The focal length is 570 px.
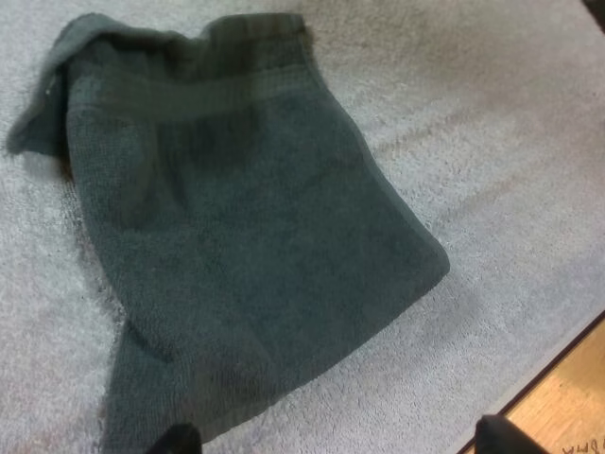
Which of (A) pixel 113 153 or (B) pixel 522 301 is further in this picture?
(B) pixel 522 301

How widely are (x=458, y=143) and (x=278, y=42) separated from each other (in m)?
0.168

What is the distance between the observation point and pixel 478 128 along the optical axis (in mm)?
496

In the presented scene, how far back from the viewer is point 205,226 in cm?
37.8

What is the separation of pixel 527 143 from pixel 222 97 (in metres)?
0.273

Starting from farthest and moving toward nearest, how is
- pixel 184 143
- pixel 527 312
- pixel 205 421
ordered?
1. pixel 527 312
2. pixel 184 143
3. pixel 205 421

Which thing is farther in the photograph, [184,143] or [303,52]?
[303,52]

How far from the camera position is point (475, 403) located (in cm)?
40.9

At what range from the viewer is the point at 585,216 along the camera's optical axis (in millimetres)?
509

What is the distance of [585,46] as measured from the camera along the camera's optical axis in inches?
23.11

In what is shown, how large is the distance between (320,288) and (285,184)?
0.078 meters

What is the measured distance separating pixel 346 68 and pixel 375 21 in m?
0.062

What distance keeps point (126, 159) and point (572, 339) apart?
14.17 inches

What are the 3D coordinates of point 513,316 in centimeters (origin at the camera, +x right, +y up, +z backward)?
(15.3, -6.1, -44.5)

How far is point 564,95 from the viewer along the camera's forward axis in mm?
551

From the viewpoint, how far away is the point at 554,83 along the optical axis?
551 mm

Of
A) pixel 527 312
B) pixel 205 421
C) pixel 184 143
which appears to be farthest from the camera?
pixel 527 312

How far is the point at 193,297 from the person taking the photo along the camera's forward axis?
355mm

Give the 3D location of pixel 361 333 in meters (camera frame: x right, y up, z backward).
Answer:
(0.032, -0.066, -0.393)

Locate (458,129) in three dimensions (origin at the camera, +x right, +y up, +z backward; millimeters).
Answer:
(121, 91, -487)

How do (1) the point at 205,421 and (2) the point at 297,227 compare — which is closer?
(1) the point at 205,421

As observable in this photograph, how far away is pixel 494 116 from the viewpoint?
50.8cm

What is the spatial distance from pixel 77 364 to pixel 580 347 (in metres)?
0.369
